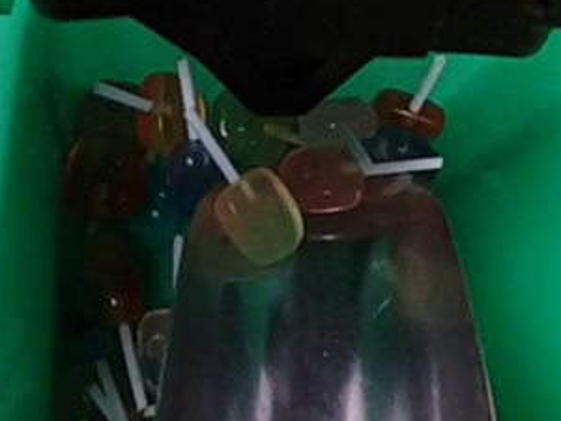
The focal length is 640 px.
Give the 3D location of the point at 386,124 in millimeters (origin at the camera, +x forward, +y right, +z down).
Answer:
(162, 27, -22)

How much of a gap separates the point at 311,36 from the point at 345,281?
2.29 inches

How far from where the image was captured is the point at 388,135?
0.529 ft

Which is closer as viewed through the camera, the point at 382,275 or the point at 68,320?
the point at 382,275

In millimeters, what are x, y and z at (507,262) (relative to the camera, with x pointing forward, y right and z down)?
(135, 50, 11)

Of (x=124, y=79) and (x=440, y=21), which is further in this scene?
(x=124, y=79)

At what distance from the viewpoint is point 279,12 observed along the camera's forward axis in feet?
0.197

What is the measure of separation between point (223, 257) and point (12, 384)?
0.149ft

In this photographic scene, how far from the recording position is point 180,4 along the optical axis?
0.059 m

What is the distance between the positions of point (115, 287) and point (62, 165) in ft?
0.101

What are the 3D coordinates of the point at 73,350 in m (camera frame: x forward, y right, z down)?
(0.136, -0.047, 0.031)

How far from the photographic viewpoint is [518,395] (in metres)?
0.125

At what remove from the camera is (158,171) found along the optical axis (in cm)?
15.0

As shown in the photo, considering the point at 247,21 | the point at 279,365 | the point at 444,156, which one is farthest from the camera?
the point at 444,156

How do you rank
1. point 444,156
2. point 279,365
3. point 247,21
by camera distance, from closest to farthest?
1. point 247,21
2. point 279,365
3. point 444,156

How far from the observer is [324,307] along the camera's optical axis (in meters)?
0.110

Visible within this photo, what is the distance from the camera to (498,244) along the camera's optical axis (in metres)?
0.139

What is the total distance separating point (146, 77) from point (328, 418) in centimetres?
9.7

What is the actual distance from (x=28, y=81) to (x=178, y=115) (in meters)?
0.062

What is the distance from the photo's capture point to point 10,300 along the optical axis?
88 mm

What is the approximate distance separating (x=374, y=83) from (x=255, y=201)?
59mm

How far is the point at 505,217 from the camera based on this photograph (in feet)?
0.450

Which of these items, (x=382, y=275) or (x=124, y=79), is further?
(x=124, y=79)
